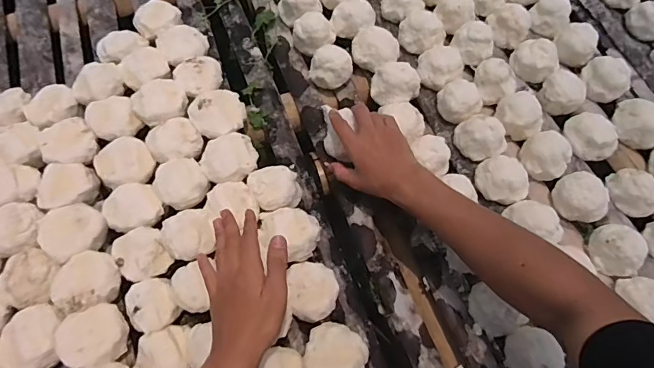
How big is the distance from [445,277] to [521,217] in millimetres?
128

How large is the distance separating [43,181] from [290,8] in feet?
1.51

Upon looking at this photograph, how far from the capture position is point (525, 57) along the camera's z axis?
708 mm

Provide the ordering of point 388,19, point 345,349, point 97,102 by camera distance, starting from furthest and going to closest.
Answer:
point 388,19 → point 97,102 → point 345,349

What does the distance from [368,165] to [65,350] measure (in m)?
0.41

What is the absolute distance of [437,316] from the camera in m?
0.62

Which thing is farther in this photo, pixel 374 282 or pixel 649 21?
pixel 649 21

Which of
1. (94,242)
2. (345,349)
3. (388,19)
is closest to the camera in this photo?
(345,349)

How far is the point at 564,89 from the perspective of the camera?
2.200 feet

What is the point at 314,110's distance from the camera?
0.73m

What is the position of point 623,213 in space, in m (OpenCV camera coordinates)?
(0.416, 0.040, 0.627)

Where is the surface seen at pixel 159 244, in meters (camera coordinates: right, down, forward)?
(-0.217, 0.078, 0.606)

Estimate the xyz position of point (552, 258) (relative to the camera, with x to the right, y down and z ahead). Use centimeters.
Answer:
(22.5, 7.3, 44.9)

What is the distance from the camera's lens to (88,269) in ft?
1.90

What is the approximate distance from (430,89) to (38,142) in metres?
0.58

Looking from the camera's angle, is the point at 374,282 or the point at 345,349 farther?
the point at 374,282

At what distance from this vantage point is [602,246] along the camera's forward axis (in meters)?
0.58

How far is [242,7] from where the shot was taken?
83.7cm

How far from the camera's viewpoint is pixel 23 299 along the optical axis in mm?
570

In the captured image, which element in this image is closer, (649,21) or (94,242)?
(94,242)

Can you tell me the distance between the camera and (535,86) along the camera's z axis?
727 millimetres

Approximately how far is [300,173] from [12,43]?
55.2 centimetres

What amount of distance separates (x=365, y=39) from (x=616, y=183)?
426mm
